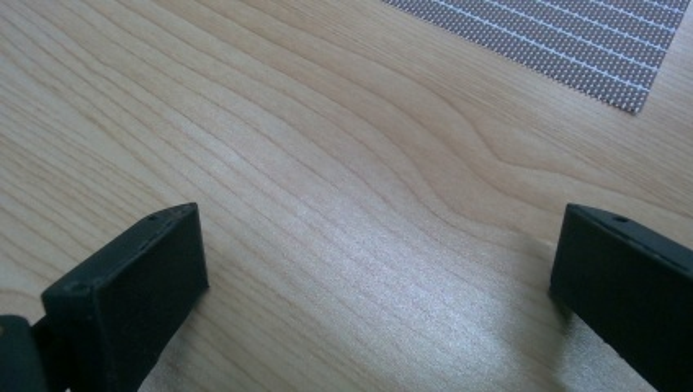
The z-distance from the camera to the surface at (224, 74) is 12.9 cm.
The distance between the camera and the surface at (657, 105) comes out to 12.2 cm.
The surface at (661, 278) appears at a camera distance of 5.8 cm.
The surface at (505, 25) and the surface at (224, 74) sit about 11.1 cm from each other.
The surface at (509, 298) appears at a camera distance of 9.3 cm.
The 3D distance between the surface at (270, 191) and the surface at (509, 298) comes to 7.3 cm.
